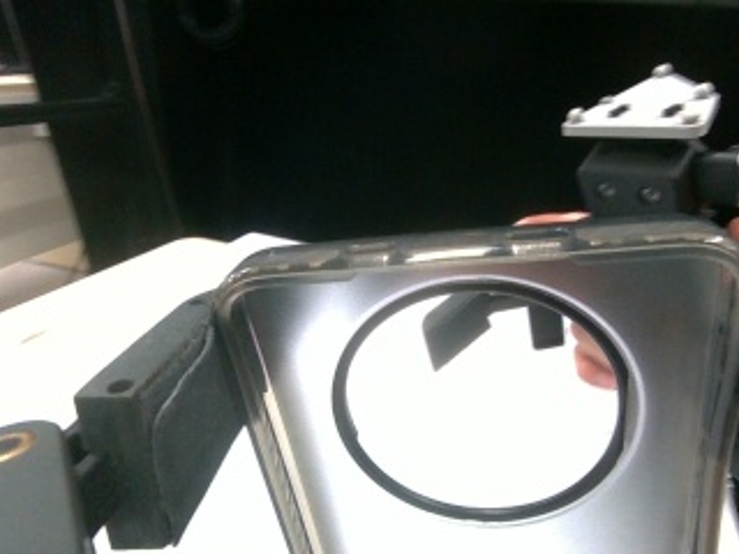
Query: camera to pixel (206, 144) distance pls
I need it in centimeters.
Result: About 156 cm from the camera.
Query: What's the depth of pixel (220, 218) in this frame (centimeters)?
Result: Its depth is about 166 cm.
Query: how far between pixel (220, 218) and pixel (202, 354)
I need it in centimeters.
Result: Roughly 165 cm in a straight line.
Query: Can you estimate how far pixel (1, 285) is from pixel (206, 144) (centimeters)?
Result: I get 105 cm.
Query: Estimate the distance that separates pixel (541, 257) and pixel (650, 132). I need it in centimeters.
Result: Estimated: 15 cm.
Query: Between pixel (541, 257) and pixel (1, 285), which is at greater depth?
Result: Pixel (1, 285).
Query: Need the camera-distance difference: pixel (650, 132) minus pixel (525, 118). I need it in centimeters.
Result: I'd say -94 cm.
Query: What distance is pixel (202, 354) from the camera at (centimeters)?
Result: Depth: 8 cm.
